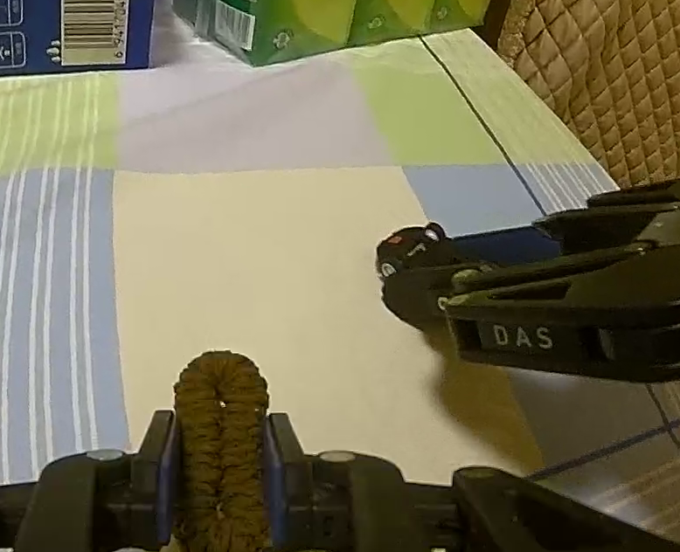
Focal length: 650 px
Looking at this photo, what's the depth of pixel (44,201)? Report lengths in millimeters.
252mm
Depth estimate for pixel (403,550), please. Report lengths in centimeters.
7.5cm
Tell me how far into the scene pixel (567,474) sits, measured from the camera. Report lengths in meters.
0.230m
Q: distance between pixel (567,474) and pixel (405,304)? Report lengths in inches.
3.6in
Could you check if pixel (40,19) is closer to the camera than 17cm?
No
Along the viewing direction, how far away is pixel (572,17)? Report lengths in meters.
0.573m
